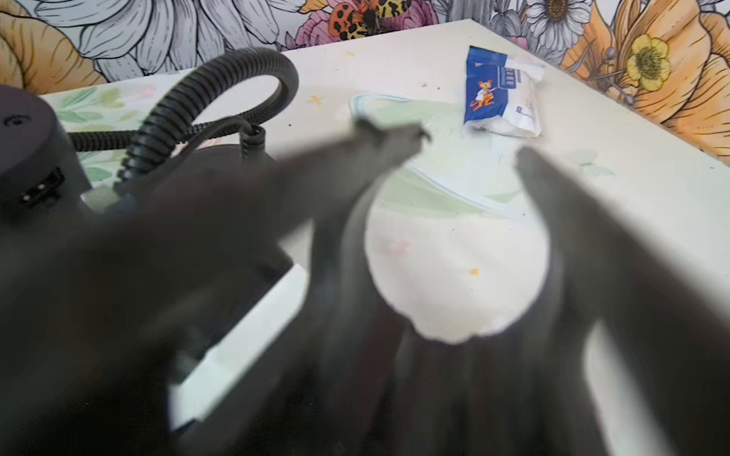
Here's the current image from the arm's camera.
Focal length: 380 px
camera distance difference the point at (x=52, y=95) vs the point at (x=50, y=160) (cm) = 36.5
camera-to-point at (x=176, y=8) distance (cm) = 53.0
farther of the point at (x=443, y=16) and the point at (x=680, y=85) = point at (x=443, y=16)
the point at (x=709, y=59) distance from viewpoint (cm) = 35.9
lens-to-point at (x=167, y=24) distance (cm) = 53.8
